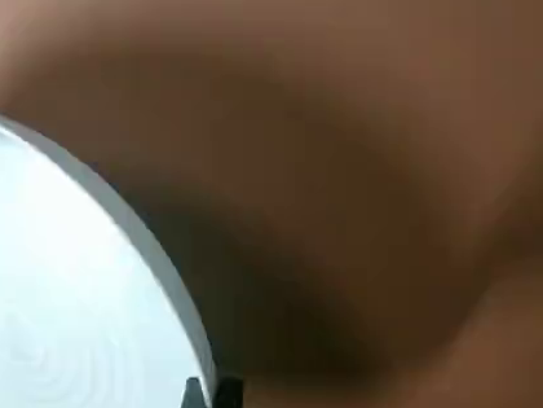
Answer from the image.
- distant one of point (316, 29), point (490, 315): Point (490, 315).
- distant one of point (488, 231), point (436, 26): Point (488, 231).
- point (504, 60) observed depth: 14.3 cm.
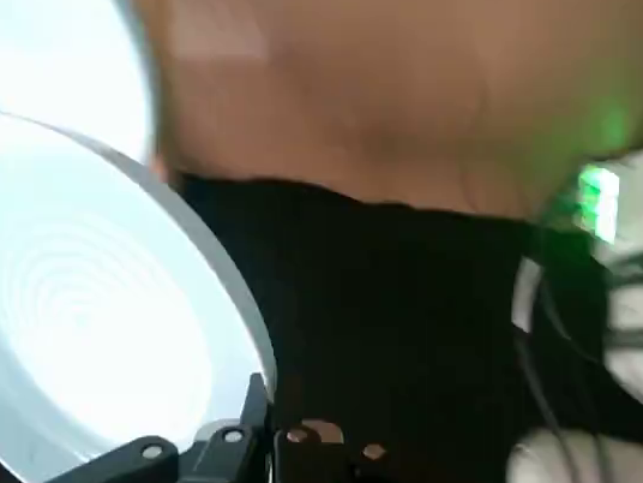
- distant one of point (565, 69), point (145, 184): Point (565, 69).
- distant one of point (412, 356), point (206, 449): Point (412, 356).
- point (535, 23) observed depth: 38.1 cm.
